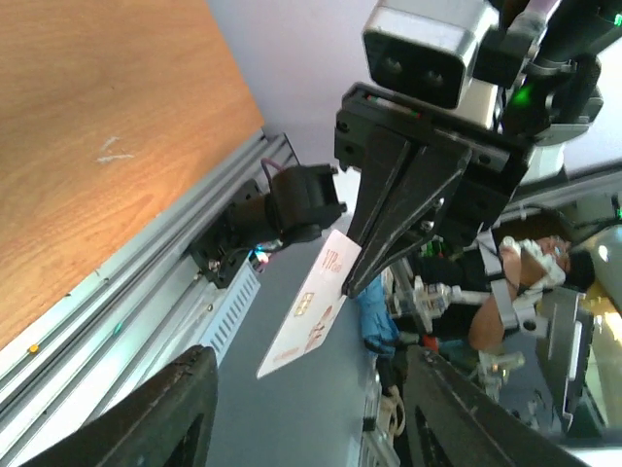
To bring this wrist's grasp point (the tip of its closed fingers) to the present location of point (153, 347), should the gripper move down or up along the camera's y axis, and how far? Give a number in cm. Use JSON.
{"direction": "down", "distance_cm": 7.4}

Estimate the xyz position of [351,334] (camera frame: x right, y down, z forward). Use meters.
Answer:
(0.091, 0.218, 0.801)

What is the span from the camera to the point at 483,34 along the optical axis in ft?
0.422

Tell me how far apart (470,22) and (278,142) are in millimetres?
616

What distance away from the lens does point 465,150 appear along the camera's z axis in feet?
0.585

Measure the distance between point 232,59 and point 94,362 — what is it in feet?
1.739

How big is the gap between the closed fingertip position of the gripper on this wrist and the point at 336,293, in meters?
0.067

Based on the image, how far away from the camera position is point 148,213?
388 mm

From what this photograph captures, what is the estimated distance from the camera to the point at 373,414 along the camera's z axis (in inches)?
30.92

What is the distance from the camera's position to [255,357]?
481 millimetres

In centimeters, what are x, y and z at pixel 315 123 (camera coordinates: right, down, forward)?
(1.4, -20.9, 73.9)

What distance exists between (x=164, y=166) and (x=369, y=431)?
2.064ft

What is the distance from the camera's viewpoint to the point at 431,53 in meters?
0.134

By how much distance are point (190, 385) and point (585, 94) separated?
0.960 feet

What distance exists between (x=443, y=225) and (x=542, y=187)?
1.221ft

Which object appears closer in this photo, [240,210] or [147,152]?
[147,152]

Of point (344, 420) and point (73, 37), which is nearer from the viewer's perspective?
point (73, 37)

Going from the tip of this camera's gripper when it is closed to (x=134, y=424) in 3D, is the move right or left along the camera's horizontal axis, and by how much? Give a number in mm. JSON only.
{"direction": "left", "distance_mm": 27}

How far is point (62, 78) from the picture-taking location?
0.336 m

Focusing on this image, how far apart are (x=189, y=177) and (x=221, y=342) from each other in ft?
0.653

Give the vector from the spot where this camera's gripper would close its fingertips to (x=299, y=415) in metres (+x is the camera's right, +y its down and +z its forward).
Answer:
(-0.012, 0.229, 0.442)

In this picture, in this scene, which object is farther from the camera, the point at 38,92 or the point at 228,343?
the point at 228,343

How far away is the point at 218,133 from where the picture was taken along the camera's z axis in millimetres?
545

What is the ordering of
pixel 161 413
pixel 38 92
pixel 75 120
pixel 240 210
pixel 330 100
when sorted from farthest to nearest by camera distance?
pixel 330 100 → pixel 240 210 → pixel 75 120 → pixel 38 92 → pixel 161 413

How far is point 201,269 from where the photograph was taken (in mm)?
435

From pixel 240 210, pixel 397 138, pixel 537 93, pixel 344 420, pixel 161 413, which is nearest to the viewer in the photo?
pixel 161 413

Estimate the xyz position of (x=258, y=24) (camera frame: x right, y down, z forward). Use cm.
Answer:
(-8.8, -36.1, 66.4)
